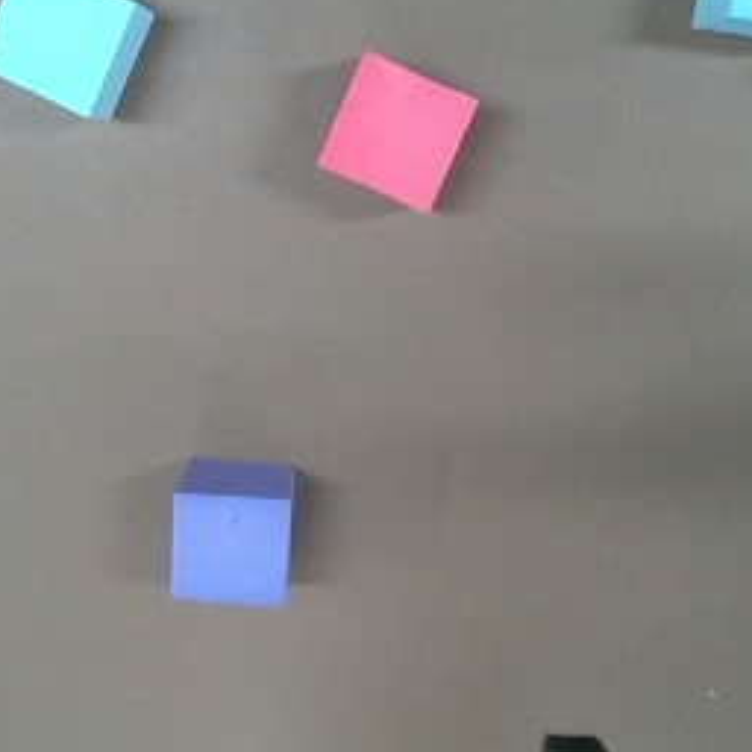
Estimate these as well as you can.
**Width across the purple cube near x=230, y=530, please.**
It's about 6.2 centimetres across.

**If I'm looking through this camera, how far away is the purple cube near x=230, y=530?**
That's 58.9 centimetres.

